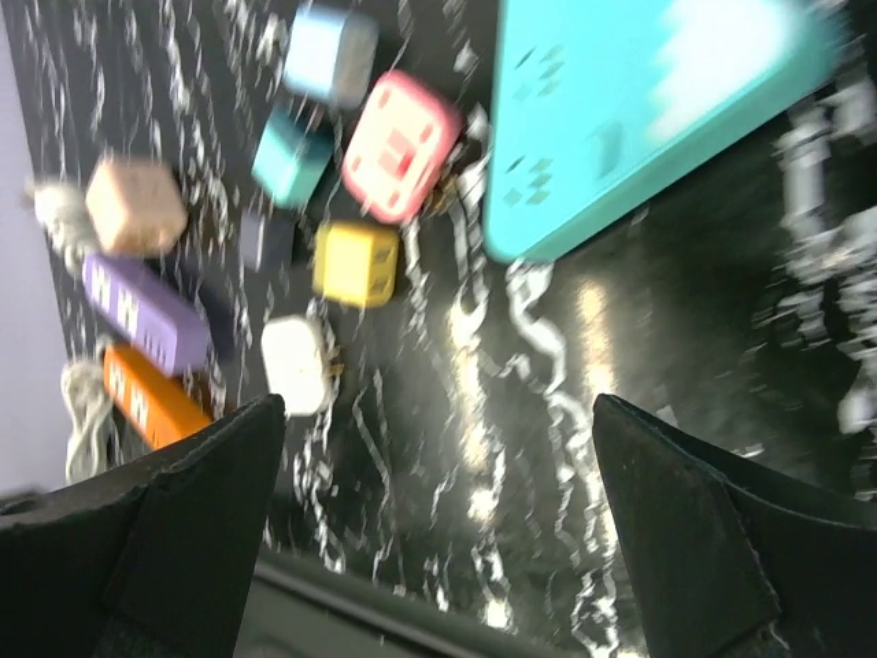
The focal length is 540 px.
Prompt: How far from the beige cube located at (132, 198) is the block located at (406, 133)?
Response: 278 millimetres.

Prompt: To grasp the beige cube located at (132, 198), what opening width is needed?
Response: 77 millimetres.

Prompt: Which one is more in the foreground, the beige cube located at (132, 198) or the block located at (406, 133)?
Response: The block.

